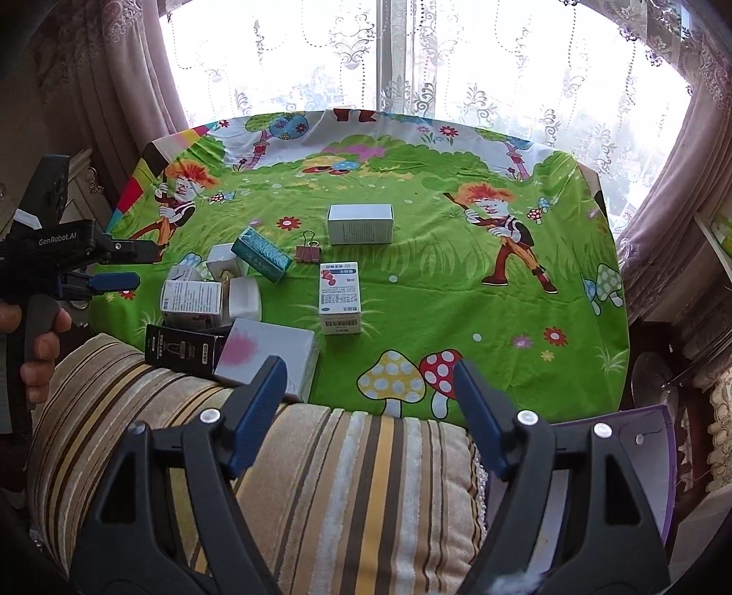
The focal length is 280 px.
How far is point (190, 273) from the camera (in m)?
0.290
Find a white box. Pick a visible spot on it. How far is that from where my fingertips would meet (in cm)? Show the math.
Where the fingertips would meet: pixel (372, 362), depth ≈ 12.9 cm
White box: pixel (361, 224), depth ≈ 35.2 cm
Forward = object depth - fingertip depth = 35.2 - 12.9 = 22.3 cm
Right of the fingertips ≈ -1.2 cm
Down from the fingertips ≈ -11.4 cm
Distance = √(forward² + right² + down²) = √(22.3² + (-1.2)² + (-11.4)²) = 25.1 cm
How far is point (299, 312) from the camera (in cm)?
31.0
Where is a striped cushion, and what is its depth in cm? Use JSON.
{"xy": [320, 480], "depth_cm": 14.1}
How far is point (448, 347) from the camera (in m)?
0.281
